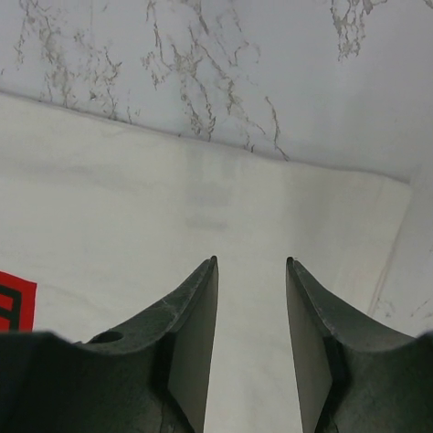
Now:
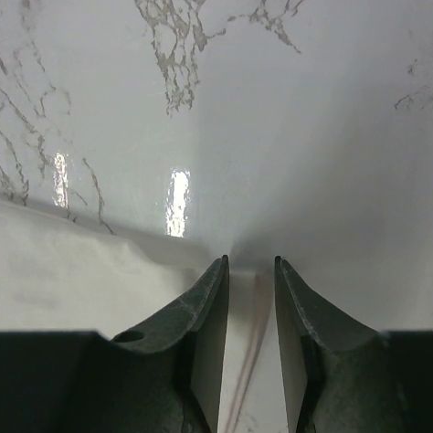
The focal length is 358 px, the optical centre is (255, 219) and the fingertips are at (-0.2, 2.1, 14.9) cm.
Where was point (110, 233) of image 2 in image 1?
[283, 157]
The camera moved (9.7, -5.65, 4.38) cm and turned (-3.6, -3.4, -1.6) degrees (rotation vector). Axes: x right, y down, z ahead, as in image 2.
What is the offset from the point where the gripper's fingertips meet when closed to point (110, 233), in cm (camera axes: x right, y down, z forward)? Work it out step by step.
Same point in image 1: (283, 157)
Lens distortion: small
Without the rotation = (283, 157) rotated by (3.6, 3.4, 1.6) degrees = (307, 134)
Shift in x = 307 - 110 = 197 px
Pixels from centre = 307 - 255 = 52 px
Depth = (focal length · move right - pixels from centre · move ahead) / shift = (358 · 9.7 - 52 · 4.38) / 197 = (3472.6 - 227.76) / 197 = 3244.84 / 197 = 16.5 cm
Right of the camera = (x - centre x) · depth / focal length = (110 - 255) · 16.5 / 358 = -6.7 cm
Down from the camera = (y - centre y) · depth / focal length = (233 - 219) · 16.5 / 358 = 0.6 cm
Offset = (right, down, depth) - fingertips = (-6.7, 0.6, 16.5) - (-0.2, 2.1, 14.9) = (-6.5, -1.5, 1.6) cm
If I closed now, would that point be between the fingertips? no
